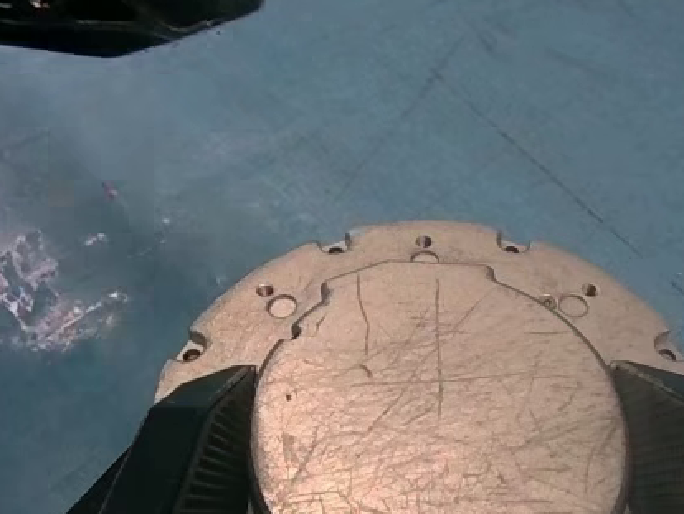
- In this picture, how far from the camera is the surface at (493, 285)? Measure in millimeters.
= 108
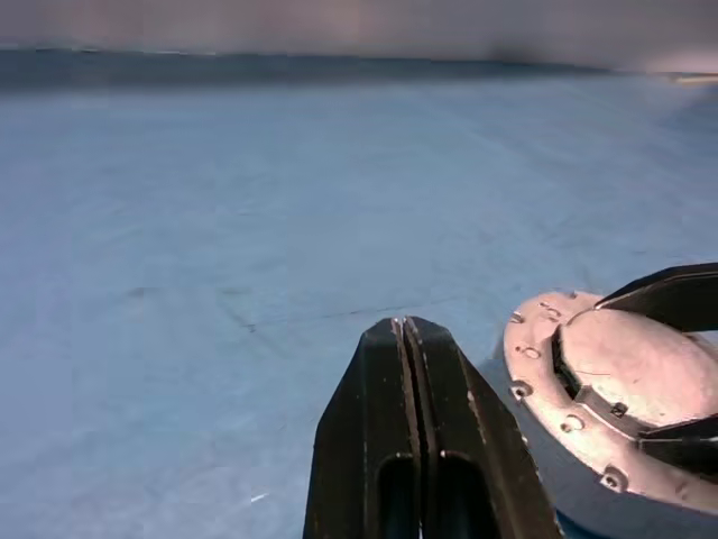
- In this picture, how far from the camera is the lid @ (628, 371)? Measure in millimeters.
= 149
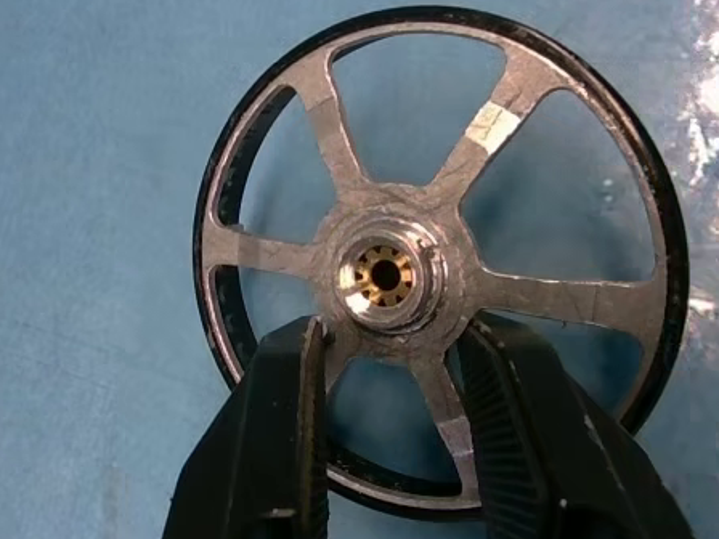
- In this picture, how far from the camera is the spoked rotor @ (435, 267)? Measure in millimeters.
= 95
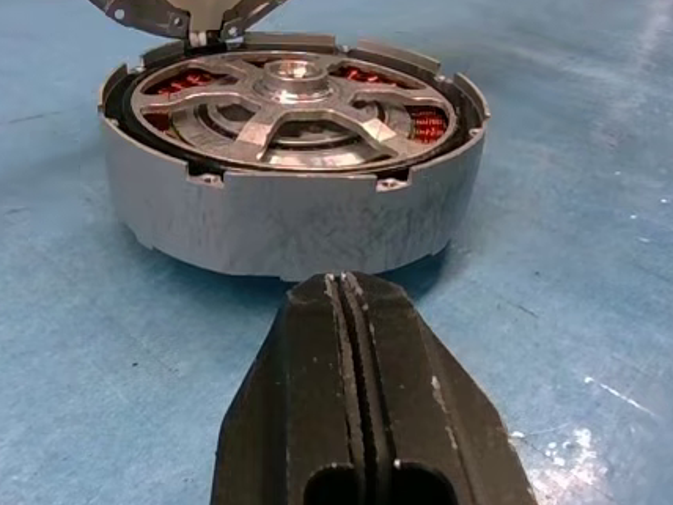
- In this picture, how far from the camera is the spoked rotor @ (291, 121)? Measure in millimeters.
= 148
